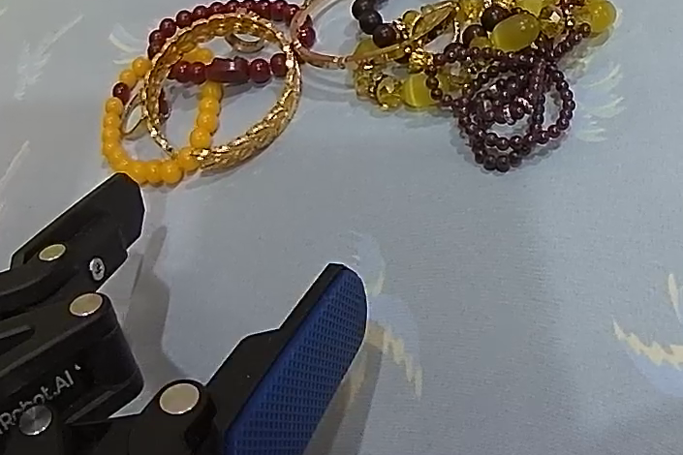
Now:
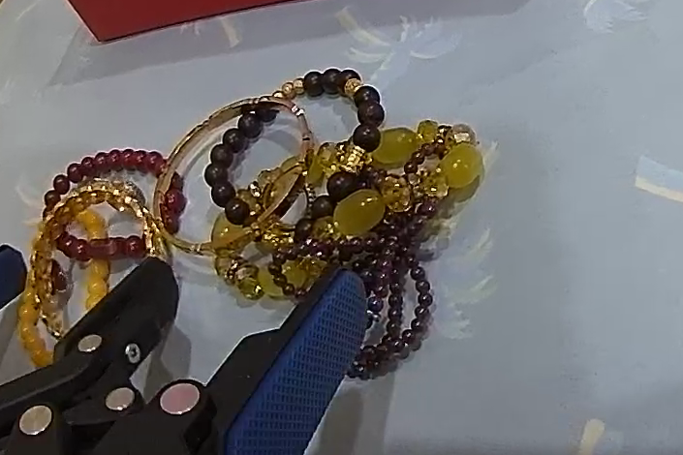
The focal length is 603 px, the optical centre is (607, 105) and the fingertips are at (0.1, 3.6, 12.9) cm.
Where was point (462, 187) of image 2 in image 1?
[596, 33]
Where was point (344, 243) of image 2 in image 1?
[500, 55]
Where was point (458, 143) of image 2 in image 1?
[595, 1]
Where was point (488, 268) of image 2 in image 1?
[619, 93]
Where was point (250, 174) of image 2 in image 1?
[393, 15]
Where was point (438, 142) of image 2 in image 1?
out of view
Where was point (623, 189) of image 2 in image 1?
out of view
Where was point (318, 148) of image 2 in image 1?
out of view
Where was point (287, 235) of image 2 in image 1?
[433, 59]
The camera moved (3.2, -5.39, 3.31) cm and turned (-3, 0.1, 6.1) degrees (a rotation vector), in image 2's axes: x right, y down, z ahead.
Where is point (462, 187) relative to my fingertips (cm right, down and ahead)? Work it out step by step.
Same point in image 1: (596, 33)
Lens distortion: small
With the camera's turn undone = (596, 33) rotated by (3, -0.1, -6.1) degrees = (586, 2)
Disparity in y = 2 - 187 = -185 px
Pixels from centre = 2 - 105 = -103 px
Depth = (focal length * move down - pixels from centre * move ahead) / disparity = (603 * (-5.39) - (-103) * 3.31) / (-185) = (-3250.17 - (-340.93)) / (-185) = -2909.24 / (-185) = 15.7 cm
Right of the camera = (x - centre x) * depth / focal length = (462 - 607) * 15.7 / 603 = -3.8 cm
Down from the camera = (y - centre y) * depth / focal length = (187 - 105) * 15.7 / 603 = 2.1 cm
Offset = (right, down, depth) - fingertips = (-3.8, 2.1, 15.7) - (0.1, 3.6, 12.9) = (-3.9, -1.5, 2.8) cm
Is that point where the fingertips would close? no
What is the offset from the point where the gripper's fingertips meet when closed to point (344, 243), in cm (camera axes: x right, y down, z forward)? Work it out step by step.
Same point in image 1: (500, 55)
Lens distortion: noticeable, but triangulation still works here
With the camera's turn undone = (500, 55) rotated by (3, -0.1, -6.1) degrees = (492, 35)
Disparity in y = 35 - 243 = -208 px
Pixels from centre = 35 - 105 = -70 px
Depth = (focal length * move down - pixels from centre * move ahead) / disparity = (603 * (-5.39) - (-70) * 3.31) / (-208) = (-3250.17 - (-231.7)) / (-208) = -3018.47 / (-208) = 14.5 cm
Right of the camera: about -6.9 cm
Down from the camera: about 3.6 cm
Offset = (right, down, depth) - fingertips = (-6.9, 3.6, 14.5) - (0.1, 3.6, 12.9) = (-7.0, 0.0, 1.6) cm
Is that point where the fingertips would close? no
